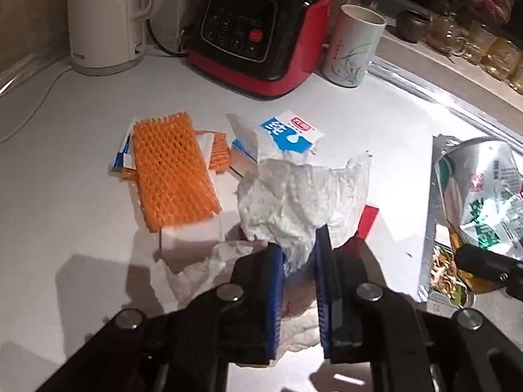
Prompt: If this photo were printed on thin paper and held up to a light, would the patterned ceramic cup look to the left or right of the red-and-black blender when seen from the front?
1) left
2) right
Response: 2

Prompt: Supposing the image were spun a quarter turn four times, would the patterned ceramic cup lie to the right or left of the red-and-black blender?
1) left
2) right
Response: 2

